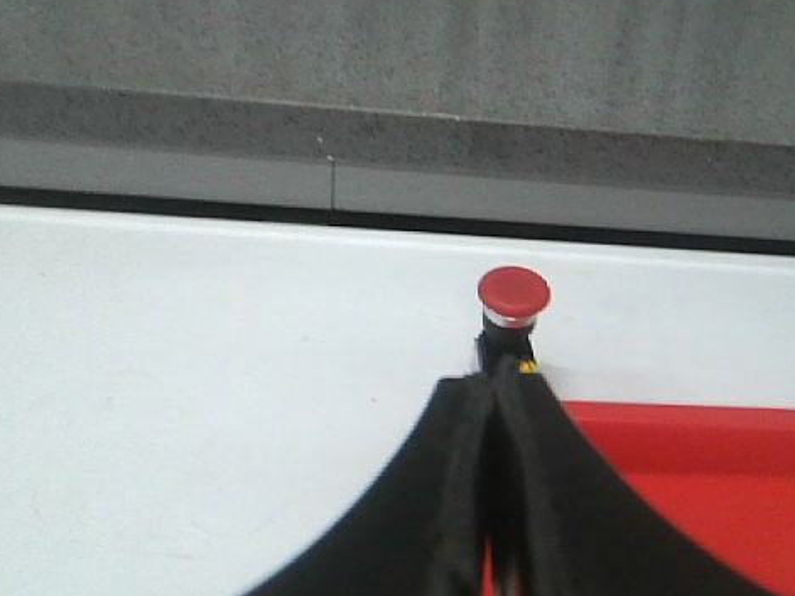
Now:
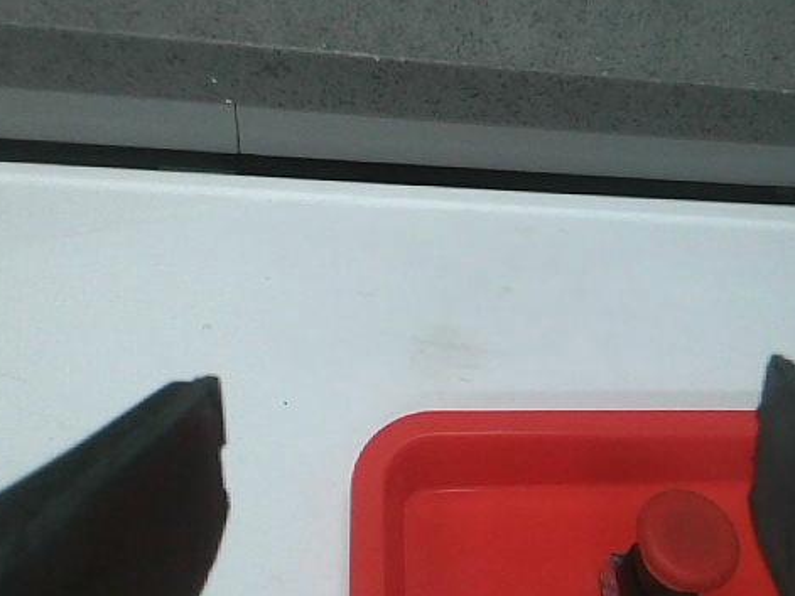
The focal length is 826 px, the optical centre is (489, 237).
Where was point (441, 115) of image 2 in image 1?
[510, 170]
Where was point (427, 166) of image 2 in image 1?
[497, 223]
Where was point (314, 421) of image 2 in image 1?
[402, 414]
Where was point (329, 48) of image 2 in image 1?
[418, 110]
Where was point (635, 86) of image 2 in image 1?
[680, 142]
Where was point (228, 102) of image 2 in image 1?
[330, 158]
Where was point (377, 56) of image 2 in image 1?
[458, 117]
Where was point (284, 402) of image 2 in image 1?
[375, 399]
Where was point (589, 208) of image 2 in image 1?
[643, 259]
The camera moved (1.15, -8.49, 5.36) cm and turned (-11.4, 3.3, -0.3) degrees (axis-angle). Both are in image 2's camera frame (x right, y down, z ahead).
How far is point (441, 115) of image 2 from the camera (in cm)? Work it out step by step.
Same point in image 1: (510, 170)
Lens distortion: small
With the camera's turn undone = (510, 170) rotated by (11.4, -3.3, 0.3) degrees = (463, -1)
Parallax in y = -1 − 115 = -116 px
Pixels from centre = -1 − 237 = -238 px
Depth = (focal length × move down − pixels from centre × move ahead) ÷ parallax = (826 × (-8.49) − (-238) × 5.36) ÷ (-116) = (-7012.74 − (-1275.68)) ÷ (-116) = -5737.06 ÷ (-116) = 49.5 cm
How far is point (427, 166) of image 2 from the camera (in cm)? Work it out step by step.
Same point in image 1: (497, 223)
Lens distortion: small
With the camera's turn undone = (497, 223) rotated by (11.4, -3.3, 0.3) degrees = (449, 56)
Parallax in y = 56 − 166 = -110 px
Pixels from centre = 56 − 237 = -181 px
Depth = (focal length × move down − pixels from centre × move ahead) ÷ parallax = (826 × (-8.49) − (-181) × 5.36) ÷ (-110) = (-7012.74 − (-970.16)) ÷ (-110) = -6042.58 ÷ (-110) = 54.9 cm
